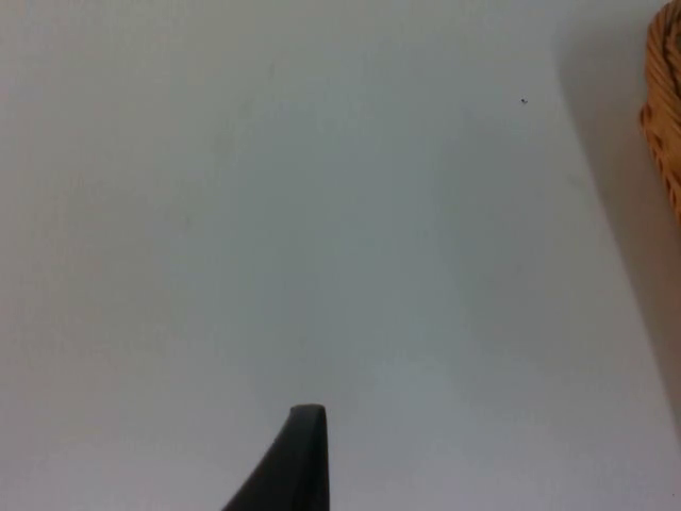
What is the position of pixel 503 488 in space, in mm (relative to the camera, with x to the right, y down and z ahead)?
(84, 116, 345)

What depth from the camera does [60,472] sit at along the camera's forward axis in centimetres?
33.6

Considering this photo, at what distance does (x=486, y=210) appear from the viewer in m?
0.384

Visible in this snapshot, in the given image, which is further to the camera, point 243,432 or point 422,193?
point 422,193

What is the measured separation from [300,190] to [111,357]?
5.49 inches

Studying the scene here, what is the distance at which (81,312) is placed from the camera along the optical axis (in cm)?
35.7

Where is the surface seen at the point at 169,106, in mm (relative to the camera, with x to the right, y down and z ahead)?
(-104, -95, 390)

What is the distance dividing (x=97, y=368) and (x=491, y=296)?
219 millimetres

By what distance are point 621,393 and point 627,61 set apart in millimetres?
207

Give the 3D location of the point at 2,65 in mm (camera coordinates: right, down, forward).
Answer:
(-203, -120, 391)

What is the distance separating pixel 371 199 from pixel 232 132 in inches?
3.62

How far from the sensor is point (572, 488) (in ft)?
1.139

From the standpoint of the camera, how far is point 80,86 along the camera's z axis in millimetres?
390

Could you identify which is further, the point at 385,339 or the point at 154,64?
the point at 154,64

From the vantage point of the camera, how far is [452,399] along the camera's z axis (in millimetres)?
355

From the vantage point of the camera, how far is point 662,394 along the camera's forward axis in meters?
0.362

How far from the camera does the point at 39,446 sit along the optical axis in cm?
33.9

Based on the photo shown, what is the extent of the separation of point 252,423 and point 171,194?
138 mm

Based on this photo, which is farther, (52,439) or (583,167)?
(583,167)

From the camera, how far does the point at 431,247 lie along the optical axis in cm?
37.7

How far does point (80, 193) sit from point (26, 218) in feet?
0.105
